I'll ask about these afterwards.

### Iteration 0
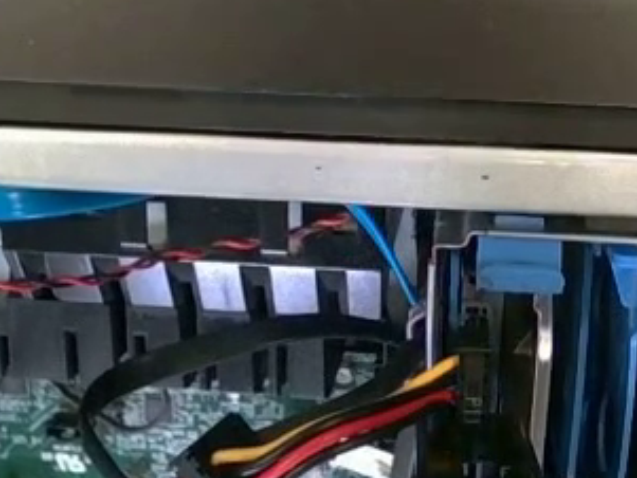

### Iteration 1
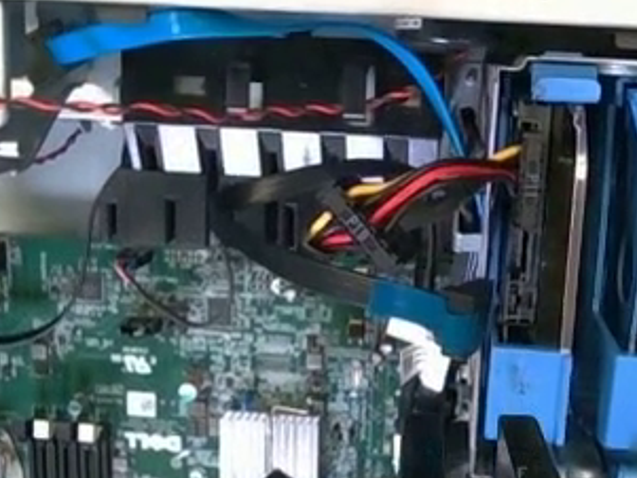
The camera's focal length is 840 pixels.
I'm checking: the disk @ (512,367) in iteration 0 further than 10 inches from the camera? no
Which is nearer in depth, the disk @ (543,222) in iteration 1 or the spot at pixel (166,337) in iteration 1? The disk @ (543,222) in iteration 1 sits closer.
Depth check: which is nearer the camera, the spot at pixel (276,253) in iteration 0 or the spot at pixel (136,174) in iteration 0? Going with the spot at pixel (136,174) in iteration 0.
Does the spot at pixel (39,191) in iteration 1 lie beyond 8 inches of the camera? yes
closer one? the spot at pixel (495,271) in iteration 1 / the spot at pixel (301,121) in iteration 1 The nearer one is the spot at pixel (495,271) in iteration 1.
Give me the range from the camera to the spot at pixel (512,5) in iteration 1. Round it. 7 inches, roughly.
